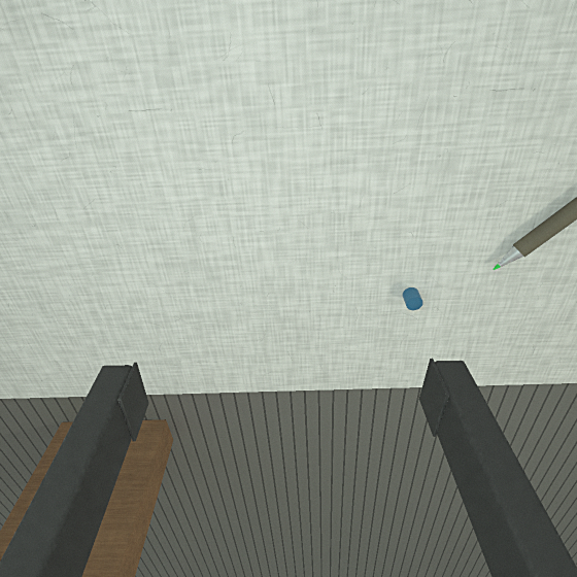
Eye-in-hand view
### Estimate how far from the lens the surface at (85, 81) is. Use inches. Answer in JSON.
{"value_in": 12.0}

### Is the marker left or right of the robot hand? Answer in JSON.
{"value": "right"}

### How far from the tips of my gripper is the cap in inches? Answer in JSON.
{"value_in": 11.7}

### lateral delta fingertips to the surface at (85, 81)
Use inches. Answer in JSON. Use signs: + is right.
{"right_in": -6.0}

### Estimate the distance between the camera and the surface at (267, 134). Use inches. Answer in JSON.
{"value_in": 12.8}

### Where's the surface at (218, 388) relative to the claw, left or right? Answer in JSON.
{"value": "left"}

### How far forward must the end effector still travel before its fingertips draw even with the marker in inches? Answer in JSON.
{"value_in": 9.1}

